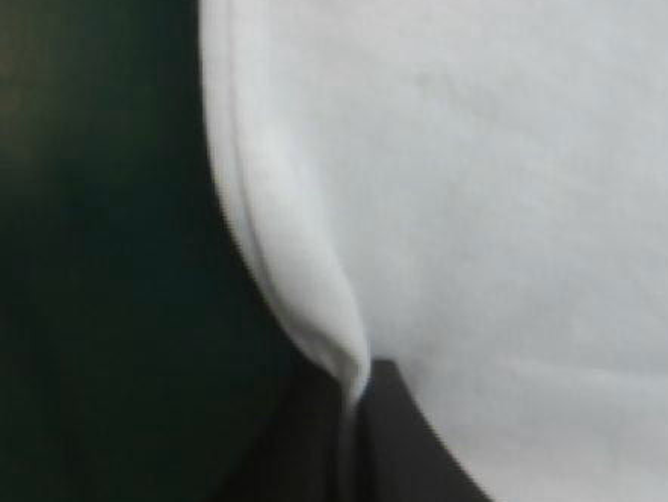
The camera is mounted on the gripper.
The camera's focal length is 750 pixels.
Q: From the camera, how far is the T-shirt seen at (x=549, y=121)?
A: Roughly 0.10 meters from the viewpoint.
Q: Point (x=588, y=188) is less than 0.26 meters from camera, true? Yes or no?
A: Yes
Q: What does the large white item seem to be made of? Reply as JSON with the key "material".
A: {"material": "fabric"}
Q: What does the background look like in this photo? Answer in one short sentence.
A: The background is a plain, very dark green area.
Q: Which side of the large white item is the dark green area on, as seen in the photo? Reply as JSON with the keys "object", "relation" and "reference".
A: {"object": "dark green area", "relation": "to the left of", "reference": "large white item"}
